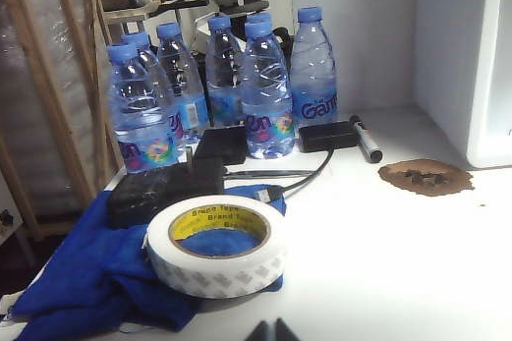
Scanning this image left to right, as in English, would you reach the blue cloth at x=98, y=282 before or after the centre? -> before
Which direction, left or right, would you tug the blue cloth at x=98, y=282 to get it nearer the middle of the image? -> right
